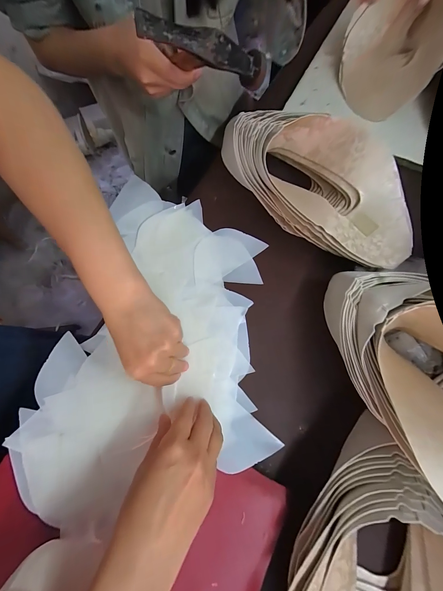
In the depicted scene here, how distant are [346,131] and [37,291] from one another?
1.262m

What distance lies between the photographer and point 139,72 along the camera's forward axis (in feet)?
1.042

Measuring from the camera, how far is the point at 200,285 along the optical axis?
358 millimetres

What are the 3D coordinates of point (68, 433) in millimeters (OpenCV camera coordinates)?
(-172, 156, 275)

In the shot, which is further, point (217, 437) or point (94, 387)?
point (94, 387)

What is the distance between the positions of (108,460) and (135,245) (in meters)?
0.272

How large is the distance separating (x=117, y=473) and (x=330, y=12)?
0.901 metres

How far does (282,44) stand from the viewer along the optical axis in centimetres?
47.3

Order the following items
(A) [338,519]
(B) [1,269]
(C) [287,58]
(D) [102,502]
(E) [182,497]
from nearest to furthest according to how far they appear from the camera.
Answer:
(E) [182,497] → (A) [338,519] → (D) [102,502] → (C) [287,58] → (B) [1,269]

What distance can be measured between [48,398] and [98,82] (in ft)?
1.995

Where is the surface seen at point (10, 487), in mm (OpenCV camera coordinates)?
(-228, 208, 264)

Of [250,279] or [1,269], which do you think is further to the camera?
[1,269]

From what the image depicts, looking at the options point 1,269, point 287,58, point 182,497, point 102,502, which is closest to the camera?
point 182,497

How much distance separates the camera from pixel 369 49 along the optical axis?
1.412 feet

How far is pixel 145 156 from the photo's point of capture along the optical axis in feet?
2.111

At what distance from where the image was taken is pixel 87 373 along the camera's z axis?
302mm

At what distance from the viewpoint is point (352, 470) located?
24.2 cm

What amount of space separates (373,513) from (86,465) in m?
0.287

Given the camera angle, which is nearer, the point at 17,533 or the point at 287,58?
the point at 17,533

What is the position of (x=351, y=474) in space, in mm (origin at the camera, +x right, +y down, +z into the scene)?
(129, 177, 241)

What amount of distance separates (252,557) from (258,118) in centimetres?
52.6

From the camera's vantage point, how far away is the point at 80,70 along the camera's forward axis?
43.2cm

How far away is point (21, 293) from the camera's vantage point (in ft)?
3.535
